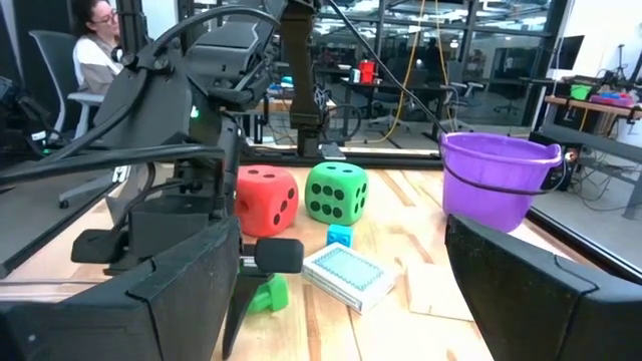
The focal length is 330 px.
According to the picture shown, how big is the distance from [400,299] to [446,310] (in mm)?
48

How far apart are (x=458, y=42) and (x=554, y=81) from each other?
5.289 feet

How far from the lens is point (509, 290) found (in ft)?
0.25

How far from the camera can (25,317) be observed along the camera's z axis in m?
0.04

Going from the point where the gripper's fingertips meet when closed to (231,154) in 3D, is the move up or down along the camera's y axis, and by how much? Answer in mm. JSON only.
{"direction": "up", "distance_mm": 38}

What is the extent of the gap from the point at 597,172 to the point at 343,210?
3536mm

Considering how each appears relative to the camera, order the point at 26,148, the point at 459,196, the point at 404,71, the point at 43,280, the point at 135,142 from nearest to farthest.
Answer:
the point at 135,142 < the point at 43,280 < the point at 459,196 < the point at 26,148 < the point at 404,71

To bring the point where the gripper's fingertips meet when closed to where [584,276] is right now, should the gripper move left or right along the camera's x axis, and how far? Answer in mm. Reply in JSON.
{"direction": "right", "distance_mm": 43}

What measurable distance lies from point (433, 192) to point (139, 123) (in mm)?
573

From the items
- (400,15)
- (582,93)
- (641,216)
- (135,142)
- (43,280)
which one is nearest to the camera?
(135,142)

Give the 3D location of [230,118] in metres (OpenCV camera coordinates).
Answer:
(-0.080, -0.053, 0.295)

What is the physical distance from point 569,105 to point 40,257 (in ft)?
12.46

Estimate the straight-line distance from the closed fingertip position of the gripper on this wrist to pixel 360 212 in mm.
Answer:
416

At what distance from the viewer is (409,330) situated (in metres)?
0.32

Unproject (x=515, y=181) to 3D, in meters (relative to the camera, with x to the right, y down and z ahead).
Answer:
(0.263, 0.005, 0.436)

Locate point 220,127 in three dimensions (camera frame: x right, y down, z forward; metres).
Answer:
(-0.084, -0.042, 0.278)

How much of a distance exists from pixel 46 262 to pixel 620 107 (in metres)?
3.57

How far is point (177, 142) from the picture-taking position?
0.21m

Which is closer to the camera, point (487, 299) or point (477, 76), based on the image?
point (487, 299)

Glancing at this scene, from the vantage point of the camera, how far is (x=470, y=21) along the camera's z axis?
4473 millimetres

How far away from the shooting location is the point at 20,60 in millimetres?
2511

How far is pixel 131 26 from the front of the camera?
0.61 meters

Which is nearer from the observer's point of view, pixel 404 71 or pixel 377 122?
pixel 404 71

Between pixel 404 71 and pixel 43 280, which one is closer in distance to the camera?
pixel 43 280

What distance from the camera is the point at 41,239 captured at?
41.5 centimetres

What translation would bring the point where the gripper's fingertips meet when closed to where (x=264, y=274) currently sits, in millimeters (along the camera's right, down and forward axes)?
(-54, 58, 150)

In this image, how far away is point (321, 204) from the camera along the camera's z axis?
1.634ft
